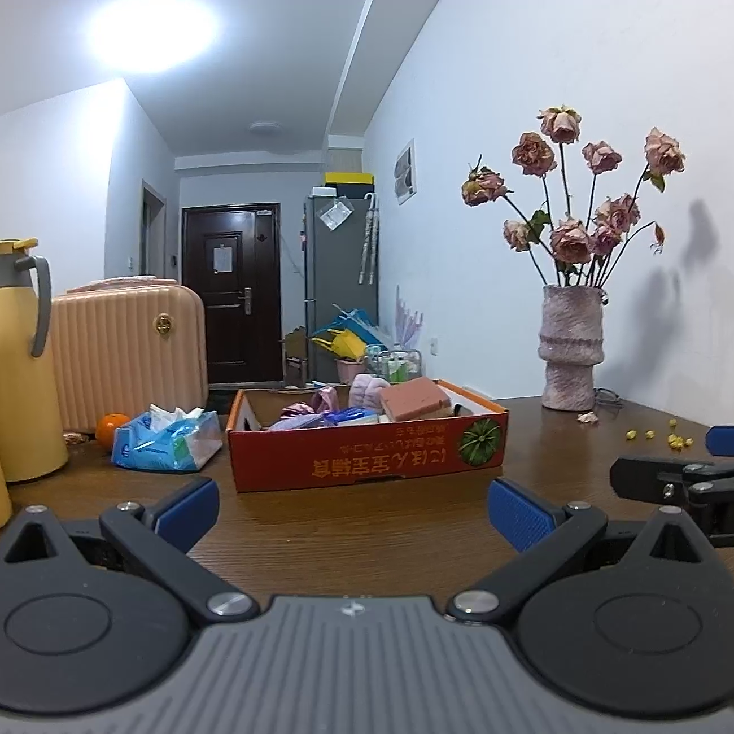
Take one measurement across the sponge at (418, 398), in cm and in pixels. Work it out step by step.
Physical size ~ 7.6 cm
Edges: (384, 408), (444, 391)
Size in pixels = sqrt((444 - 384)**2 + (408 - 391)**2) = 62 px
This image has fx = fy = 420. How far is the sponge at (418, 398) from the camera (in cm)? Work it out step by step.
Distance = focal length * physical size / size in pixels = 420 * 7.6 / 62 = 51.5 cm
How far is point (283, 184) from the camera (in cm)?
455.4
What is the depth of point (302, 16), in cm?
183.6
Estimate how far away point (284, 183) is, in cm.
455.3
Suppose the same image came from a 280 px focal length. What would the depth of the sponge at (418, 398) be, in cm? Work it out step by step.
Distance = focal length * physical size / size in pixels = 280 * 7.6 / 62 = 34.3 cm
